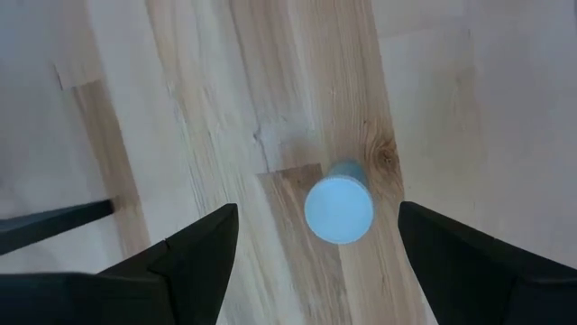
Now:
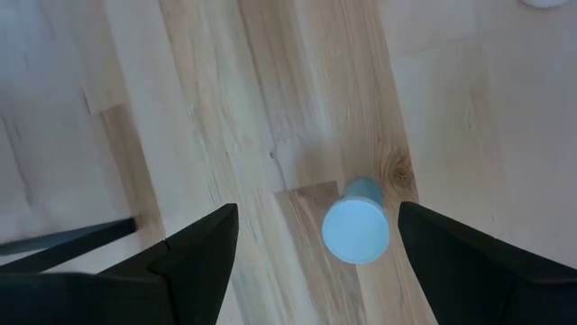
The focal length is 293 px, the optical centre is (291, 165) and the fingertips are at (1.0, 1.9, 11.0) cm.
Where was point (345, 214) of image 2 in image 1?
[329, 193]
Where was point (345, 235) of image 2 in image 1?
[328, 214]
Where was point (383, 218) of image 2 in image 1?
[367, 198]
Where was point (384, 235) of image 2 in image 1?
[367, 215]
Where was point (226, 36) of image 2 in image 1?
[209, 10]
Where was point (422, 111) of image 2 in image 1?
[408, 94]
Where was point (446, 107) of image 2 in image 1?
[432, 91]
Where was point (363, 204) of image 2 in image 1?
[346, 182]
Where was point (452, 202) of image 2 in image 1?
[435, 186]
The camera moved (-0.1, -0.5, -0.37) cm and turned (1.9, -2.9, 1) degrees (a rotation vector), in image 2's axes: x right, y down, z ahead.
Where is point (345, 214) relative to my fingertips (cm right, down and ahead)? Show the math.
Same point in image 1: (329, 193)
Lens distortion: small
Corrected for the turn = (329, 193) rotated by (-1.9, 2.9, -1) degrees = (345, 202)
Shift in y = 202 - 214 = -12 px
Pixels from centre = 202 - 165 = 37 px
Depth = (focal length × move down - pixels from centre × move ahead) / shift = (293 × (-0.5) - 37 × (-0.37)) / (-12) = (-146.5 - (-13.69)) / (-12) = -132.81 / (-12) = 11.1 cm
Right of the camera = (x - centre x) × depth / focal length = (345 - 291) × 11.1 / 293 = 2.0 cm
Down from the camera = (y - centre y) × depth / focal length = (214 - 165) × 11.1 / 293 = 1.9 cm
From the fingertips = (right, down, depth) - fingertips = (2.0, 1.9, 11.1) - (1.0, 1.9, 11.0) = (1.0, 0.0, 0.1) cm
Would the fingertips close on that exact spot? yes
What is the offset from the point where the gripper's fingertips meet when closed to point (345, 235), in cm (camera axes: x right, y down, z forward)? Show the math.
Same point in image 1: (328, 214)
Lens distortion: small
Corrected for the turn = (328, 214) rotated by (-1.9, 2.9, -1) degrees = (344, 224)
Shift in y = 224 - 235 = -11 px
Pixels from centre = 224 - 165 = 59 px
Depth = (focal length × move down - pixels from centre × move ahead) / shift = (293 × (-0.5) - 59 × (-0.37)) / (-11) = (-146.5 - (-21.83)) / (-11) = -124.67 / (-11) = 11.3 cm
Right of the camera = (x - centre x) × depth / focal length = (345 - 291) × 11.3 / 293 = 2.1 cm
Down from the camera = (y - centre y) × depth / focal length = (235 - 165) × 11.3 / 293 = 2.7 cm
From the fingertips = (right, down, depth) - fingertips = (2.1, 2.7, 11.3) - (1.0, 1.9, 11.0) = (1.1, 0.8, 0.3) cm
Would the fingertips close on that exact spot? yes
